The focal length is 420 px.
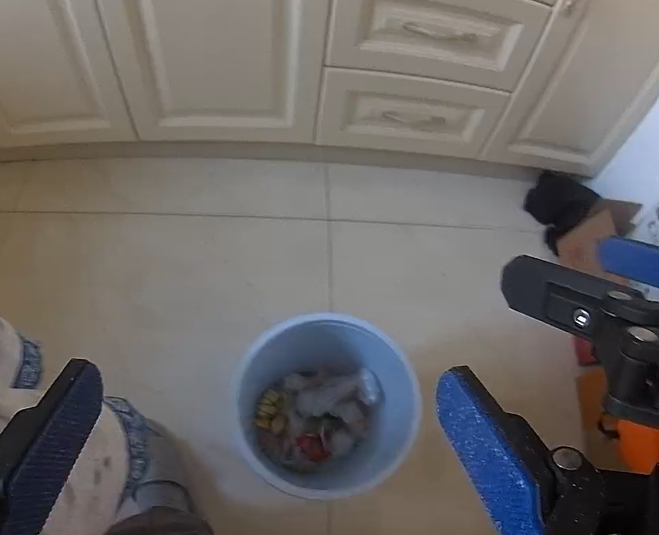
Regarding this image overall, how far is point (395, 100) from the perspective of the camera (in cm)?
75.0

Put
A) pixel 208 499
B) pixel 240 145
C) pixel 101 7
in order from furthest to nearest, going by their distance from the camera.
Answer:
pixel 240 145 → pixel 208 499 → pixel 101 7

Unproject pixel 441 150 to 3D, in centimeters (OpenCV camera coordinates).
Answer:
(23.7, -24.0, 87.6)

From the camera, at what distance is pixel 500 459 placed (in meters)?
0.083

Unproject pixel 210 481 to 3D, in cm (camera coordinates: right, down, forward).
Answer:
(-18.4, 35.3, 64.0)

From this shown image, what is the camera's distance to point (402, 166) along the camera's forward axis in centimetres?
95.4

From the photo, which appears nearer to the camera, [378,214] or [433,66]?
[433,66]

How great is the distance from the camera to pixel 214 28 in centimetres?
59.2

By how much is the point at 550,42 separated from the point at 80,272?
97.2 centimetres

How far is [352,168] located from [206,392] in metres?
0.559

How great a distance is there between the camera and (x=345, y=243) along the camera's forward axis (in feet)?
2.845

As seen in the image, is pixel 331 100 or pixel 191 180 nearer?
pixel 331 100

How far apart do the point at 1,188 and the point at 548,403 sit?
130.2 cm

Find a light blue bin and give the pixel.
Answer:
(266,454)

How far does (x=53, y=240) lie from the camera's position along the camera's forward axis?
78.8 centimetres

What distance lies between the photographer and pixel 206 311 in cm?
76.9

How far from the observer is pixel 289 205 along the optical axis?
88.8cm

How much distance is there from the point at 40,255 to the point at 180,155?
37.8 cm
